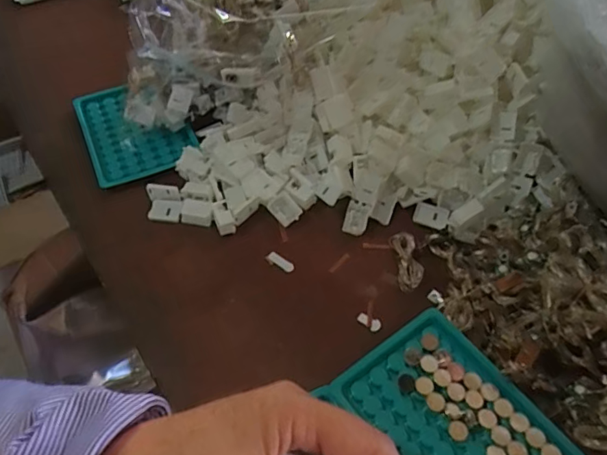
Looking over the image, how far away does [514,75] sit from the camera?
42.8cm

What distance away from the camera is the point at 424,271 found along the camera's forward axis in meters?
0.39

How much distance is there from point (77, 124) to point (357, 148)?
274mm

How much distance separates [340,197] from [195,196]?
12.4 cm

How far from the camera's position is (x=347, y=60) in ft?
1.52

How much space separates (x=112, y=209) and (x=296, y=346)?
19.6 cm

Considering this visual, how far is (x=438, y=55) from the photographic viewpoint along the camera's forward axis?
18.03 inches

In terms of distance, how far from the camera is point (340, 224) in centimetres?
41.8

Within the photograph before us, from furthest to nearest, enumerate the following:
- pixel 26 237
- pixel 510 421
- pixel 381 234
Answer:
pixel 26 237 → pixel 381 234 → pixel 510 421

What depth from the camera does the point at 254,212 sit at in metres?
0.43

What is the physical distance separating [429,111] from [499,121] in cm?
5.8

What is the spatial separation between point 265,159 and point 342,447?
0.924ft

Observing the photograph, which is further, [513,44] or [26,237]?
[26,237]

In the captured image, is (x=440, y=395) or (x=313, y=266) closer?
(x=440, y=395)

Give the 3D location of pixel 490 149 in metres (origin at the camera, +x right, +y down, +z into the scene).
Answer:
(0.161, -0.067, 0.429)

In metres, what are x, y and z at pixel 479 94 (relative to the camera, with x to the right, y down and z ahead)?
(0.149, -0.112, 0.421)

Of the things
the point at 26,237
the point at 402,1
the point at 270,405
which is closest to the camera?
the point at 270,405

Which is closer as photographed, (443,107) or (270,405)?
(270,405)

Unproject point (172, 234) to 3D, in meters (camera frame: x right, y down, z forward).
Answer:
(-0.110, 0.006, 0.421)

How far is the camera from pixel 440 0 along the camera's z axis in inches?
18.49

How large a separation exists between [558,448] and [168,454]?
22.4cm

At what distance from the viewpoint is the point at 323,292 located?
38.6cm

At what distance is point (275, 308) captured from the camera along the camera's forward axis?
0.39 metres
